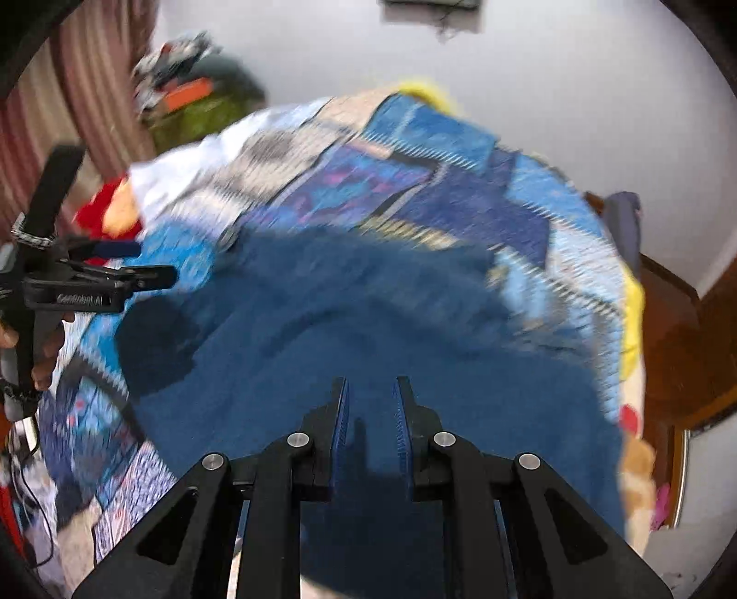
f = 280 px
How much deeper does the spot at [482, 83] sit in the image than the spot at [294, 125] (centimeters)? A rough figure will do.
35
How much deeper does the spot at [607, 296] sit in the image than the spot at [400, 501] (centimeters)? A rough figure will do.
13
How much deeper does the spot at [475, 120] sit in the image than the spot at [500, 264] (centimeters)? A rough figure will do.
75
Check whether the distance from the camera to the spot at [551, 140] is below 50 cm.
No.
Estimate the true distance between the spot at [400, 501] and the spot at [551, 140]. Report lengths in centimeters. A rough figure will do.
146
